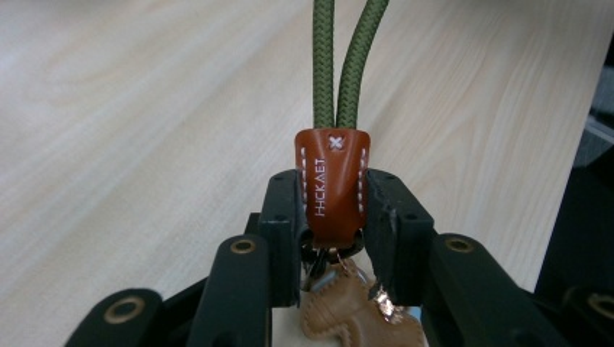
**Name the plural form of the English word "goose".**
The plural of "goose" is "geese".

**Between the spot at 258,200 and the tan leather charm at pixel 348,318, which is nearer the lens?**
the tan leather charm at pixel 348,318

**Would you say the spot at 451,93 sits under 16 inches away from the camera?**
yes

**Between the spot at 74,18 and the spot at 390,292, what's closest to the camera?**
the spot at 390,292

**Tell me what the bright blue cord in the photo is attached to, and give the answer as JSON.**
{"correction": "The cord is olive green, not bright blue", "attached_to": "a reddish-brown leather piece with white stitching"}

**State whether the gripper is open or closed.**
The gripper is closed around a brown leather piece, with its jaws held apart by it.

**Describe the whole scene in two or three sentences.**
A black gripper holds a reddish-brown leather piece with white stitching, attached to a green cord loop. A tan leather charm hangs just below it, between the jaws. Behind them is a pale wood-grain surface, with a dark area at the right edge.

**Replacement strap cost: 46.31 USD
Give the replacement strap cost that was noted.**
The replacement strap cost is 46.31 USD.

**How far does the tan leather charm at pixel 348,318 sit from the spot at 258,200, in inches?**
2.9 inches

